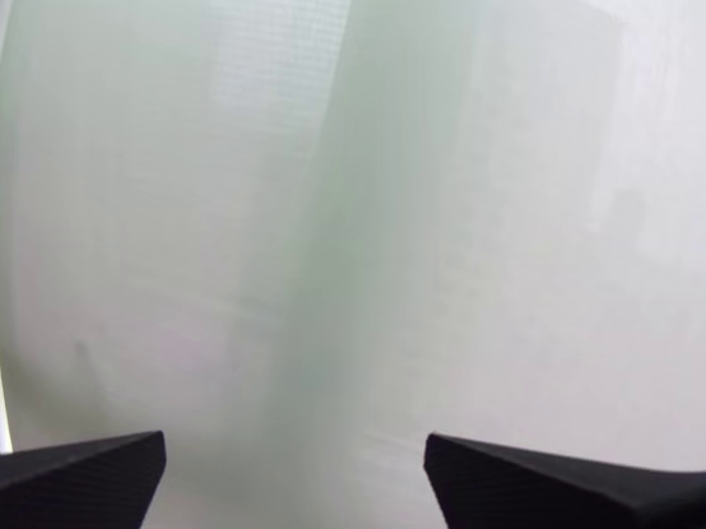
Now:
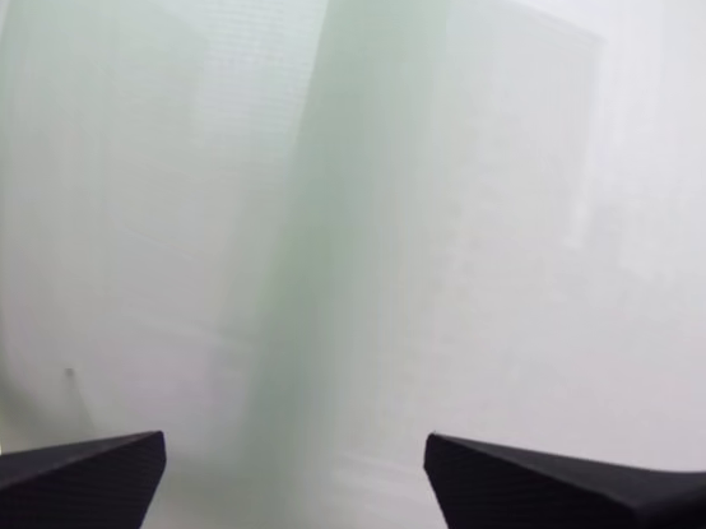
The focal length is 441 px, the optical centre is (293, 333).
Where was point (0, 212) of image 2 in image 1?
[10, 181]
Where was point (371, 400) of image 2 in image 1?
[397, 379]
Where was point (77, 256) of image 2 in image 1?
[89, 225]
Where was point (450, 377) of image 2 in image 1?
[480, 358]
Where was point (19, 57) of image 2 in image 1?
[31, 23]
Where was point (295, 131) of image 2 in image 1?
[321, 94]
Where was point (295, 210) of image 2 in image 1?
[321, 177]
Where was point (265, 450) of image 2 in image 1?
[284, 429]
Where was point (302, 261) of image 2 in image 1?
[328, 231]
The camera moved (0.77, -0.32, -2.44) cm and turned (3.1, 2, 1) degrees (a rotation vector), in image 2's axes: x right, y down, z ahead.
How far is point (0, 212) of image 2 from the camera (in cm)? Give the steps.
In image 1: (10, 181)
Lens distortion: too large to triangulate
Depth ~ 49.8 cm
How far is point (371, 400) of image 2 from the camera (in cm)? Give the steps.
In image 1: (397, 379)
Lens distortion: small
Corrected for the turn = (397, 379) rotated by (-3.1, -2, -1) degrees = (383, 401)
Disparity in x = 383 - 371 = 12 px
Pixels from centre = 383 - 293 = 90 px
Depth = (focal length * move right - pixels from centre * move ahead) / disparity = (441 * 0.77 - 90 * (-2.44)) / 12 = (339.57 - (-219.6)) / 12 = 559.17 / 12 = 46.6 cm
